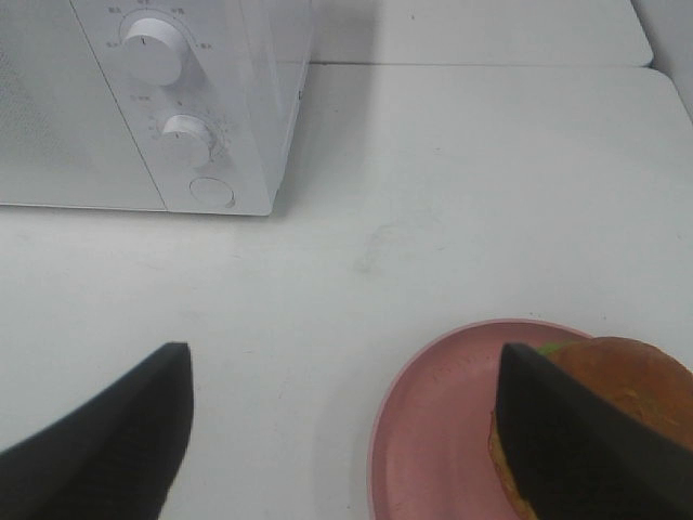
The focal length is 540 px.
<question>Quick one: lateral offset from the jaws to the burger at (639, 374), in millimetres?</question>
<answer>right: 152 millimetres</answer>
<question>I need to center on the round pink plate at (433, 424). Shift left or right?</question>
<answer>right</answer>
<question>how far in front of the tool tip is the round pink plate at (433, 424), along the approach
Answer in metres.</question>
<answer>approx. 0.195 metres</answer>
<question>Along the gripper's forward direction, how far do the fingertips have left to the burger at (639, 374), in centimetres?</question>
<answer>approx. 13.2 centimetres</answer>
